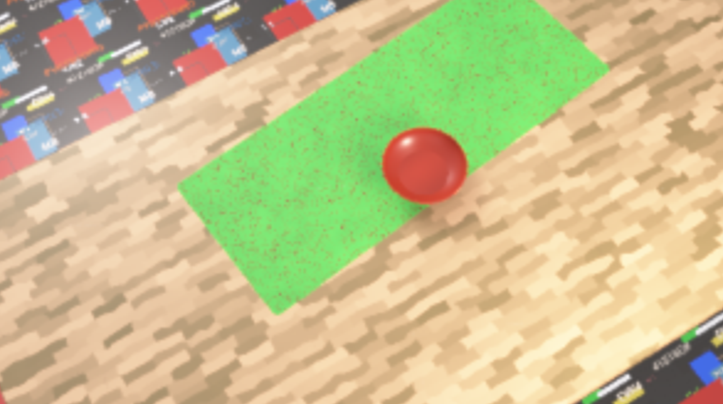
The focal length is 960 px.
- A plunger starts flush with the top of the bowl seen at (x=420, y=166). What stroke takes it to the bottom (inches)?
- About 0.9 inches
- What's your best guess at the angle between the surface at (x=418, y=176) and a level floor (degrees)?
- About 1 deg
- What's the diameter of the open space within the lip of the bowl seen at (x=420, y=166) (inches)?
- About 3.9 inches
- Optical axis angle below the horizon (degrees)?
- About 65 deg
